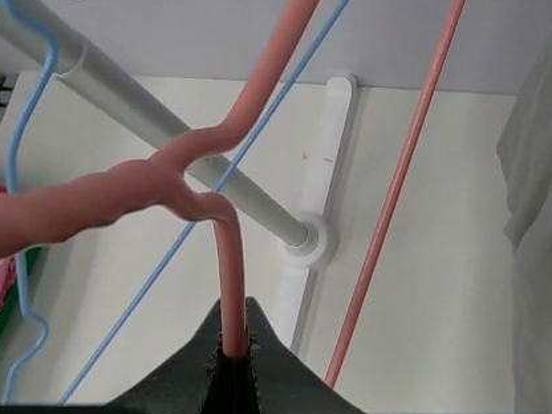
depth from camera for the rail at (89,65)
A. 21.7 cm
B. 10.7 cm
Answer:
A
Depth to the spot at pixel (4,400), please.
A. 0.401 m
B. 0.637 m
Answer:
B
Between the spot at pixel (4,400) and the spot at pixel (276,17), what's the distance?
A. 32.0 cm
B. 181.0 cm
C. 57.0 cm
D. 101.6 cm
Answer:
C
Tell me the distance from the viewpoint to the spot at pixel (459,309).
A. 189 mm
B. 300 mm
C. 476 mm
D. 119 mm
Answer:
C
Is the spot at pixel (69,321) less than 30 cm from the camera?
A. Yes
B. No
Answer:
B
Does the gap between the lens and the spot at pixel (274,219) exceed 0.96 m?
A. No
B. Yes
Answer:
A
